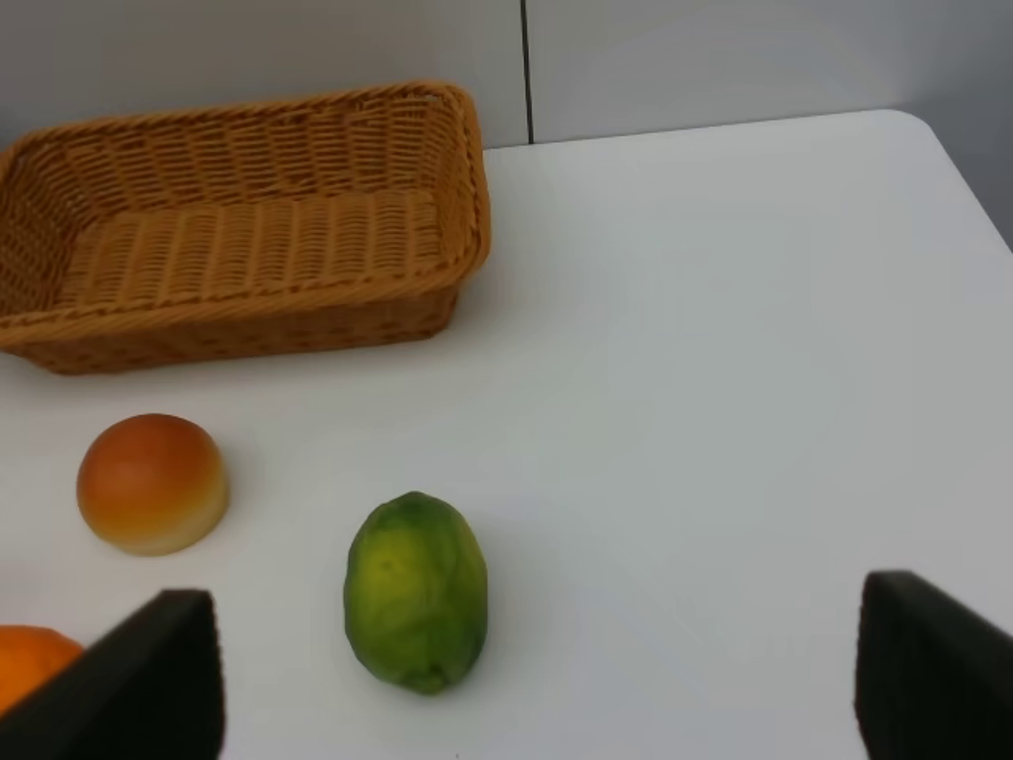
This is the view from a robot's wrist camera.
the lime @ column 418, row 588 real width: 5.7cm.
